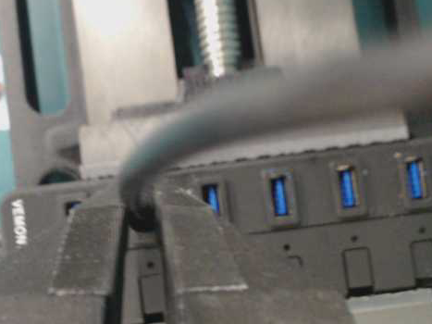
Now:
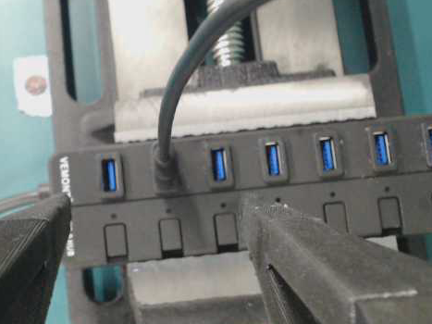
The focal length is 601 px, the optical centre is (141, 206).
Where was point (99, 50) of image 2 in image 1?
[64, 48]
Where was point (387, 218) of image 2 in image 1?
[422, 266]
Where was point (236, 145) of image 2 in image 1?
[233, 179]
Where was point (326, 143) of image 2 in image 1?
[345, 173]
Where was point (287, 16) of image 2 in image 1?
[293, 6]
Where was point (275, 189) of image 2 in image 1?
[282, 234]
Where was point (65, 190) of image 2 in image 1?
[20, 241]
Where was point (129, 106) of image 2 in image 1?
[98, 133]
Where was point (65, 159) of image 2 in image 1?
[18, 203]
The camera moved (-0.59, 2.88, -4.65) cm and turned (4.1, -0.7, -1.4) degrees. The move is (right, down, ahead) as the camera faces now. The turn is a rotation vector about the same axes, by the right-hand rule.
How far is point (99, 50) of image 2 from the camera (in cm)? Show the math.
In image 1: (64, 48)
Lens distortion: small
Without the rotation = (64, 48) rotated by (-4.1, 0.7, 1.4) degrees = (76, 92)
Shift in y = 92 - 50 = 42 px
Pixels from centre = 92 - 206 = -114 px
Depth = (focal length * move down - pixels from centre * move ahead) / shift = (601 * 2.88 - (-114) * (-4.65)) / 42 = (1730.88 - 530.1) / 42 = 1200.78 / 42 = 28.6 cm
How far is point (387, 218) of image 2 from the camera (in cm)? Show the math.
In image 1: (422, 266)
Lens distortion: small
Without the rotation = (422, 266) rotated by (-4.1, 0.7, 1.4) degrees = (432, 317)
Shift in y = 317 - 218 = 99 px
Pixels from centre = 317 - 206 = 111 px
Depth = (focal length * move down - pixels from centre * move ahead) / shift = (601 * 2.88 - 111 * (-4.65)) / 99 = (1730.88 - (-516.15)) / 99 = 2247.03 / 99 = 22.7 cm
